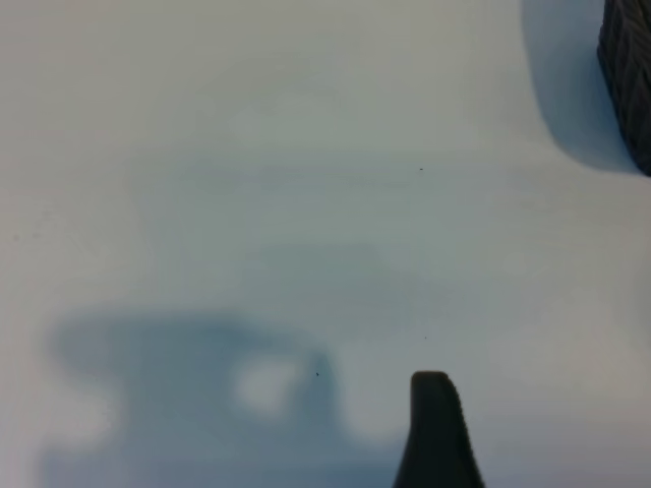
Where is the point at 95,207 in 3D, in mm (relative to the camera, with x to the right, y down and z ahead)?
(-152, -15, 339)

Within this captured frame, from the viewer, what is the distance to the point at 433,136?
1.282 ft

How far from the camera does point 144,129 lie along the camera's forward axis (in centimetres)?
38.1

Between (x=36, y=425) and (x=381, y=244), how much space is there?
8.28 inches

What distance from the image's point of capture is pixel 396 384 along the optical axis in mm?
282

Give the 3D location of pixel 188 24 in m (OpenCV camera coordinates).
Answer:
(-0.123, -0.176, 0.453)

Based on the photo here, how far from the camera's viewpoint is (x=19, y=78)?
1.334 ft

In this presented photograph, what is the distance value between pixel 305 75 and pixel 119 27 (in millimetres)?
166

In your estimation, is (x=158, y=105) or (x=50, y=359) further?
(x=158, y=105)

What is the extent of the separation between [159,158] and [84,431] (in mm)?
182

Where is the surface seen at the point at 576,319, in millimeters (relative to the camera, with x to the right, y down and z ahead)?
(142, 52, 308)

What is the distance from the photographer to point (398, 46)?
17.58 inches

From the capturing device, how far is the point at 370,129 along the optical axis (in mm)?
392

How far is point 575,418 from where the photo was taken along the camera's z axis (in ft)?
0.91

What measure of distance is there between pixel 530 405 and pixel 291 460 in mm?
128

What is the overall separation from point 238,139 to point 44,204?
133mm

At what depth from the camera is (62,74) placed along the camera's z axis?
0.41 m

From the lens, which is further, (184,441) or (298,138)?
(298,138)

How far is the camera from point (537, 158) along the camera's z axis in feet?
1.25

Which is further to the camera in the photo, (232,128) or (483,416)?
(232,128)

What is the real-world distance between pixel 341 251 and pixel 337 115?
12.4 cm
